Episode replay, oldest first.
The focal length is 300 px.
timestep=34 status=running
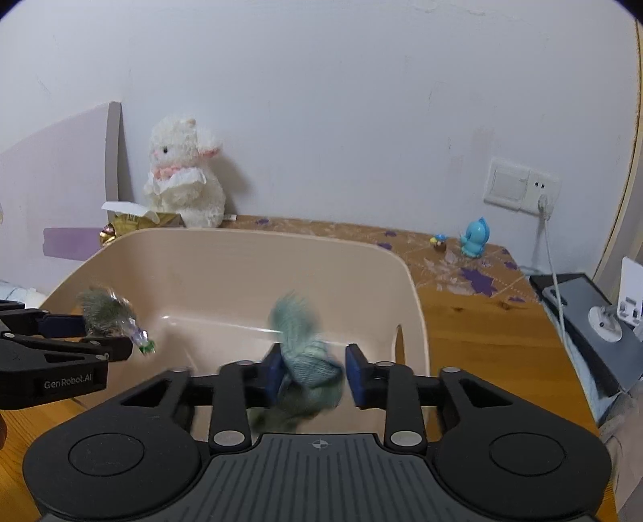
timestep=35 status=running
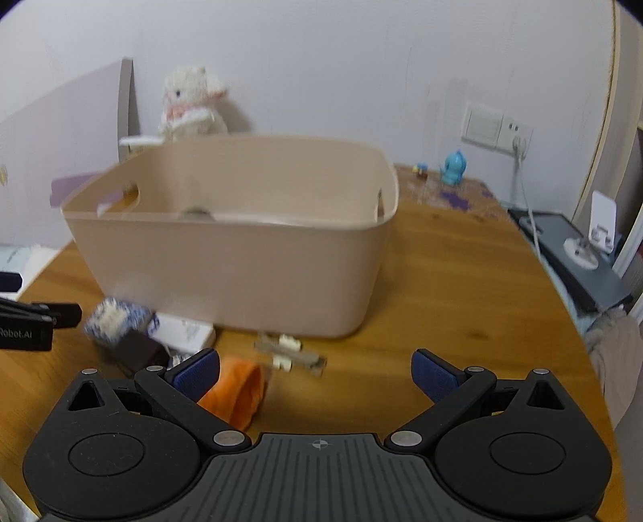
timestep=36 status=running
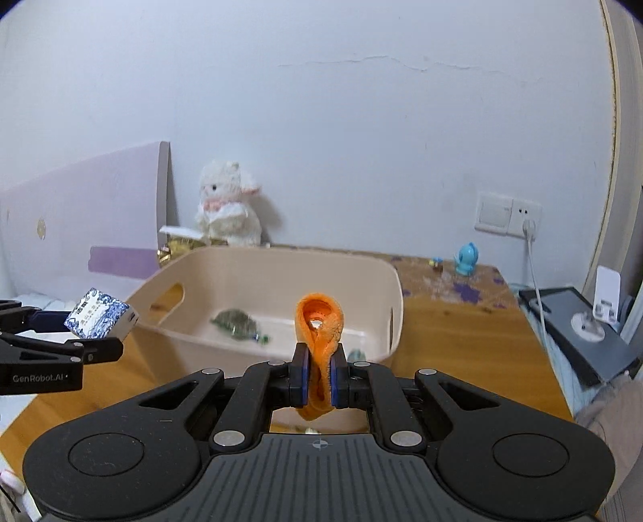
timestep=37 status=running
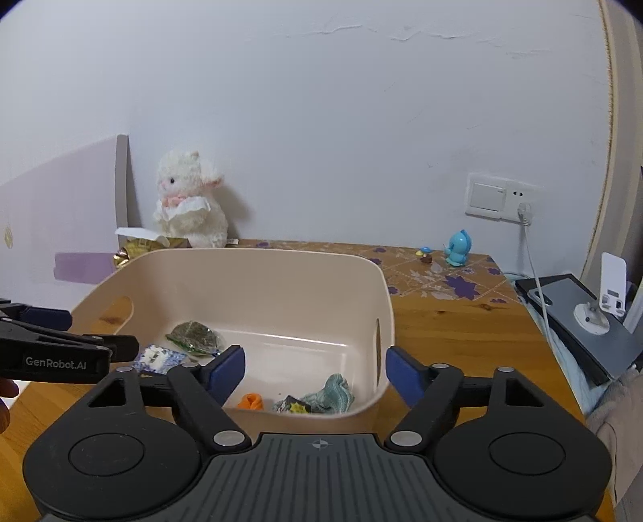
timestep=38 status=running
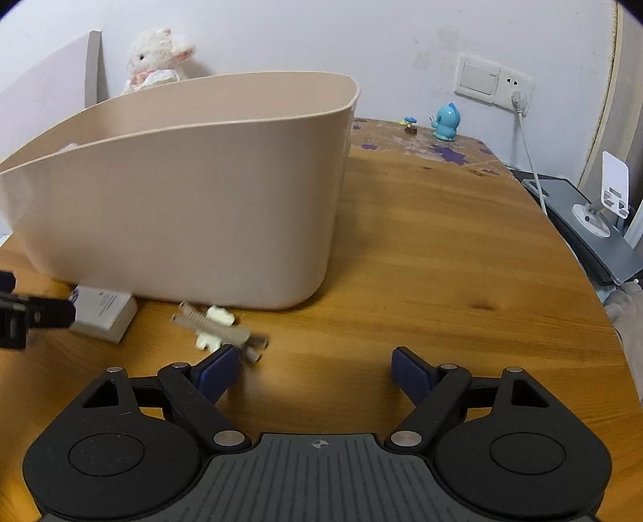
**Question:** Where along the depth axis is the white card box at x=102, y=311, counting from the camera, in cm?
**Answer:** 15.8

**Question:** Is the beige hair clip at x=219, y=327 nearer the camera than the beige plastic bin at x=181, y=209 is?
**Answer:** nope

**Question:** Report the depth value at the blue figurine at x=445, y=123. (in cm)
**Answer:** 44.1

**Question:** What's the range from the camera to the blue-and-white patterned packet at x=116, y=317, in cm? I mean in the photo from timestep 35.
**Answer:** 22.5

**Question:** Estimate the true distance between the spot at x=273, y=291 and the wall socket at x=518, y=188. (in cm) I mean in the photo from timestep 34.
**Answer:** 50.3

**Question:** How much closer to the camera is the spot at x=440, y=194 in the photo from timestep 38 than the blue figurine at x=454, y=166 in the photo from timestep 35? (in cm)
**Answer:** 21.2

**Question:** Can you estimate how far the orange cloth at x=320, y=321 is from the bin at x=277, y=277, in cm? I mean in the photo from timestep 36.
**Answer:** 28.8

